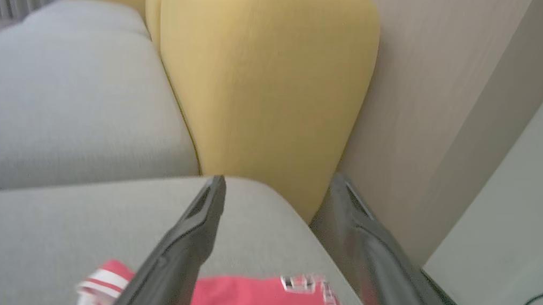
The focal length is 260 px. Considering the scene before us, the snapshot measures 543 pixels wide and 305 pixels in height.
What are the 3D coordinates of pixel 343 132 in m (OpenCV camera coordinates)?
(0.150, -0.042, 0.546)

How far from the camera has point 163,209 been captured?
0.302 metres

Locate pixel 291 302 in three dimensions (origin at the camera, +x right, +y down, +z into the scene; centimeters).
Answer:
(1.6, 11.9, 20.4)

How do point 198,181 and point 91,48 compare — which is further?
point 91,48

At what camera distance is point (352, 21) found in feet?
1.399

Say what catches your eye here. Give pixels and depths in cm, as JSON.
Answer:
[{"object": "yellow back cushion", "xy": [263, 71], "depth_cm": 41.5}, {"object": "wall", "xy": [440, 54], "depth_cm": 40.9}]

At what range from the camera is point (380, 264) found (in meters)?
0.067

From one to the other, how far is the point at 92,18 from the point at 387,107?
50.86 inches

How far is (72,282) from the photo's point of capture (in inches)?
8.09

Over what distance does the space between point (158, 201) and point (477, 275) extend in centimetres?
66.6

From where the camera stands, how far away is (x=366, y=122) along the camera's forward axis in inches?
21.49

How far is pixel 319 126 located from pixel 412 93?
0.170m

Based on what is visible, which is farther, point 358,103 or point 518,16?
point 358,103

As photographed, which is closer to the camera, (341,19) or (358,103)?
(341,19)

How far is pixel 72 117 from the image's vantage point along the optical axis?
459 millimetres

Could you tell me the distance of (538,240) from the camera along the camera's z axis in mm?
456

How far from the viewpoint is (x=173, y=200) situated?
0.323 meters

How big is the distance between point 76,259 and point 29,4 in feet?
11.559
